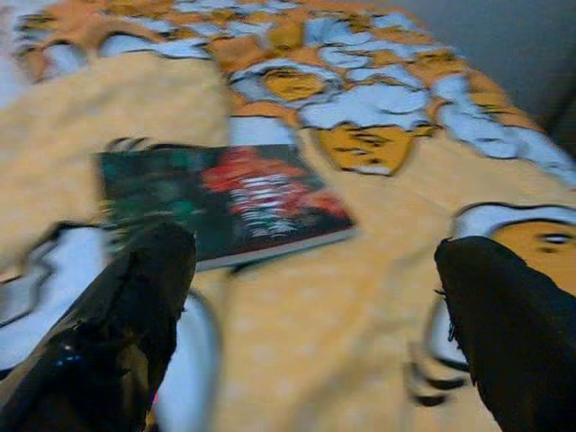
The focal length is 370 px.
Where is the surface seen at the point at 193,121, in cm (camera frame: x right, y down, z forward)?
(-10.0, -9.8, 39.2)

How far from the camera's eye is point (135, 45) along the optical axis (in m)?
0.496

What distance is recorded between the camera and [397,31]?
3.010 feet

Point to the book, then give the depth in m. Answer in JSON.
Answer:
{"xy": [220, 202], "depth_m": 0.314}

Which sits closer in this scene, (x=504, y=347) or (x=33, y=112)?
(x=504, y=347)

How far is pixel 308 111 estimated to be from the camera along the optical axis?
506 millimetres

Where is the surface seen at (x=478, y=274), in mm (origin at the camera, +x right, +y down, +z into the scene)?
(44, 14, 83)

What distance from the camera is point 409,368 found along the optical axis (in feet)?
0.785

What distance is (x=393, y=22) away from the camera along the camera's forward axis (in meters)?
0.992

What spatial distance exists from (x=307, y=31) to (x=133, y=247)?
80.5cm

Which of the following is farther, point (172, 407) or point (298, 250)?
point (298, 250)

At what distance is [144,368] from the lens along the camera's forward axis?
6.8 cm

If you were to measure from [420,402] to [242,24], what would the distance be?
2.785 ft

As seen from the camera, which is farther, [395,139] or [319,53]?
[319,53]

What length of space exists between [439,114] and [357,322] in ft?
1.276

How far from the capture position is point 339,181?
386 mm

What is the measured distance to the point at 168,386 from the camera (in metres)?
0.204

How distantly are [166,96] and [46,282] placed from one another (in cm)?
24.0
